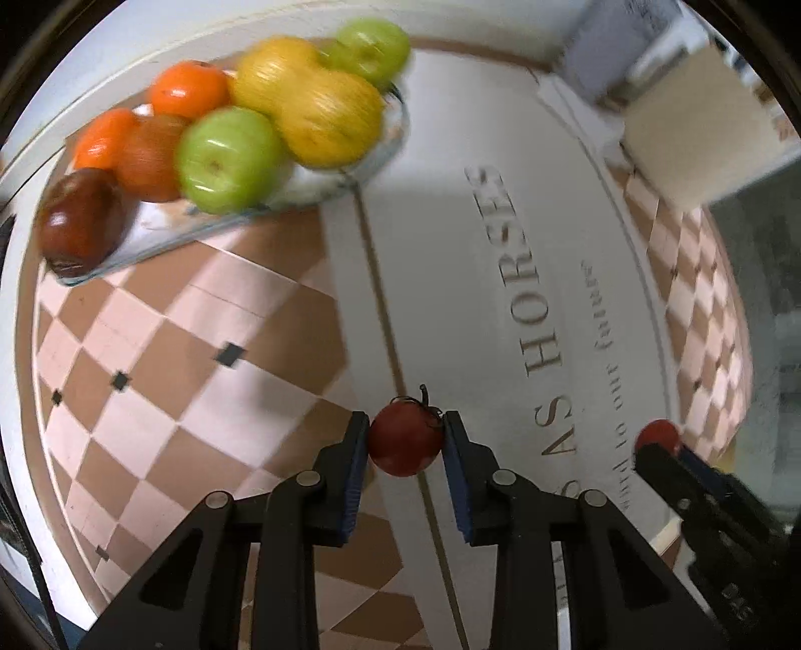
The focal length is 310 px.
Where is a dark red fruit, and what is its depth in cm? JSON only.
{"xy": [404, 436], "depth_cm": 11.4}
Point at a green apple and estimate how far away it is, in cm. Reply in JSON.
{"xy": [232, 159], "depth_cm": 10.4}
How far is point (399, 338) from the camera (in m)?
0.17
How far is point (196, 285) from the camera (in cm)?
14.6
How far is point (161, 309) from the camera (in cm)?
14.0
